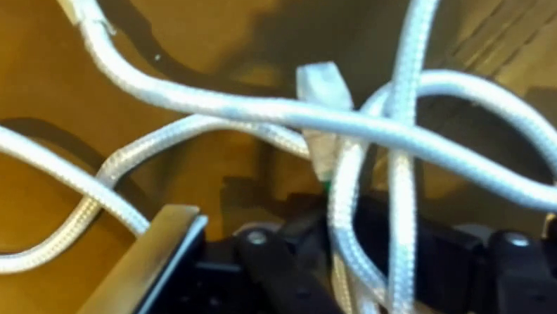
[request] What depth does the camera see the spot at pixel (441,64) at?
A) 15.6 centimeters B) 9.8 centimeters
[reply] A
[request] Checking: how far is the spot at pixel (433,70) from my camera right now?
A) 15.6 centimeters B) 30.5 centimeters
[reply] A
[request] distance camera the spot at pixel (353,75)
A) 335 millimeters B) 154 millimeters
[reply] B
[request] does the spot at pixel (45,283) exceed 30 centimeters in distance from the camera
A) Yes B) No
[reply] B
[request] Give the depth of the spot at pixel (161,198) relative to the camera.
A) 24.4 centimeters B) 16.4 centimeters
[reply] B
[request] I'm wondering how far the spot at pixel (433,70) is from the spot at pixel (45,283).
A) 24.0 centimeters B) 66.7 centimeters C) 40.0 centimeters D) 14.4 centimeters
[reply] D
